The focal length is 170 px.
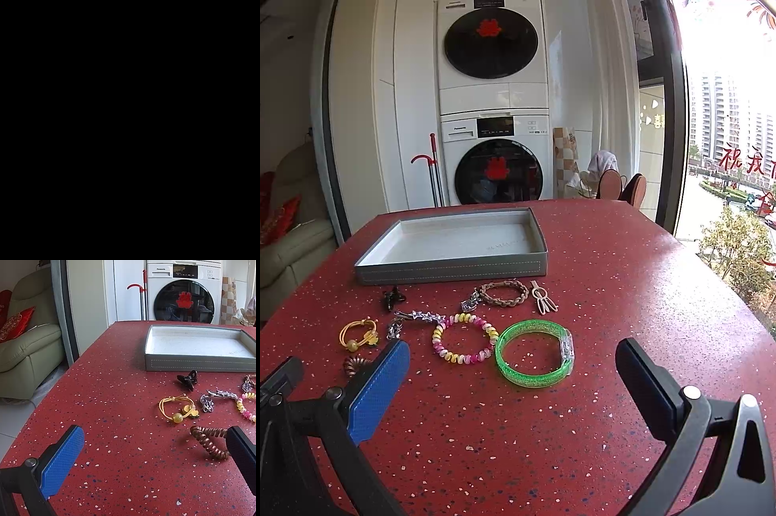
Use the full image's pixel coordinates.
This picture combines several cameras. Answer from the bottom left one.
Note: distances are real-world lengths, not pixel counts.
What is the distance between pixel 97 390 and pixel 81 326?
3.212 ft

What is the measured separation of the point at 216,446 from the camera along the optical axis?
0.176 metres

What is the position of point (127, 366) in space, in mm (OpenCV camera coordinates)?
(-1, -45, 360)

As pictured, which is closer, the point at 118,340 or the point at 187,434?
the point at 187,434

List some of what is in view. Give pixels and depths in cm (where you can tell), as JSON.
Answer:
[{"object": "sofa", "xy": [15, 343], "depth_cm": 81.8}, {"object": "grey tray", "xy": [210, 365], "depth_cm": 29.9}, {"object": "yellow hair tie", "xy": [178, 410]}, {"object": "red speckled table", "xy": [125, 464], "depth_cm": 17.8}, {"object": "copper coil tie", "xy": [210, 442]}]

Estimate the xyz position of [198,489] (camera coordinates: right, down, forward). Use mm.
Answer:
(66, 105, 140)

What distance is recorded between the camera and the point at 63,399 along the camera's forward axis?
0.291m

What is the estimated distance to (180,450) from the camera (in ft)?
0.601

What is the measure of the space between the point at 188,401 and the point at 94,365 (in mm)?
229

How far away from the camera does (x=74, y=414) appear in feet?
0.848

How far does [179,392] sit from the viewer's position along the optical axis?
271 millimetres

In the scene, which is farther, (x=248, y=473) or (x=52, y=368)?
(x=52, y=368)

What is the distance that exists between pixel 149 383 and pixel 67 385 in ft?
0.532

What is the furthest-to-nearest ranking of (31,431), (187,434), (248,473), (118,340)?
(118,340)
(31,431)
(187,434)
(248,473)

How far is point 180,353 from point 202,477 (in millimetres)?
290

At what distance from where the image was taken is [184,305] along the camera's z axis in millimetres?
1171

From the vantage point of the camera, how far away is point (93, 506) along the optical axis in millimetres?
140

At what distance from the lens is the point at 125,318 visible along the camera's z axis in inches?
53.29
